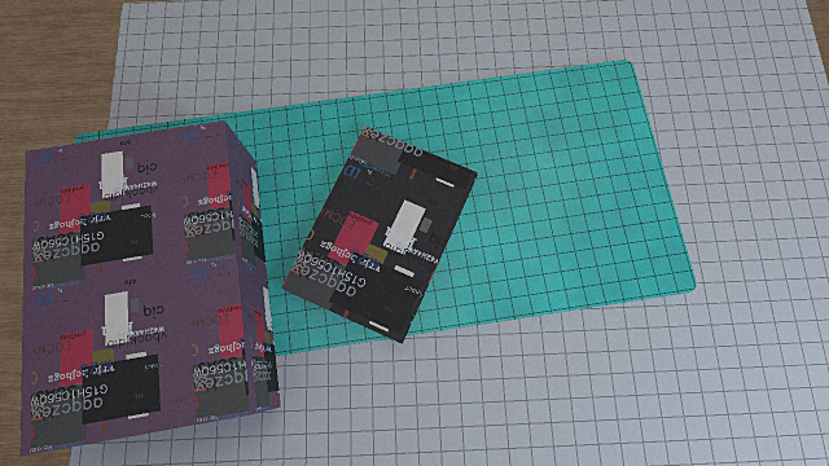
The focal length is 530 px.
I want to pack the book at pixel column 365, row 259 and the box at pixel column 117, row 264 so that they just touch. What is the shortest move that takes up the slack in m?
0.014 m
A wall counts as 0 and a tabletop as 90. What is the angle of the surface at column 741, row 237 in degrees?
90 deg
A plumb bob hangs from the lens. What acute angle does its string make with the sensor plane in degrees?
75 deg
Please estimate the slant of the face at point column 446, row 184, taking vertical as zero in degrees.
90 deg
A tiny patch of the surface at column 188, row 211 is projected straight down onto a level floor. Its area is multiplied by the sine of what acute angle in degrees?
90 deg
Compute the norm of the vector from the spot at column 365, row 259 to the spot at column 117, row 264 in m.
0.212 m
